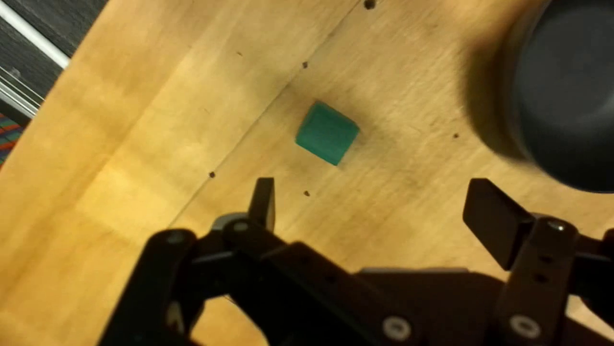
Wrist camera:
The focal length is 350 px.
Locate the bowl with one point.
571,81
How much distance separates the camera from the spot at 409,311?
It's roughly 0.073 m from the lens.
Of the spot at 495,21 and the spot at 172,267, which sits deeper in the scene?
The spot at 495,21, it's more distant.
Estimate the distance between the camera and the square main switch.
I can't see the square main switch here.
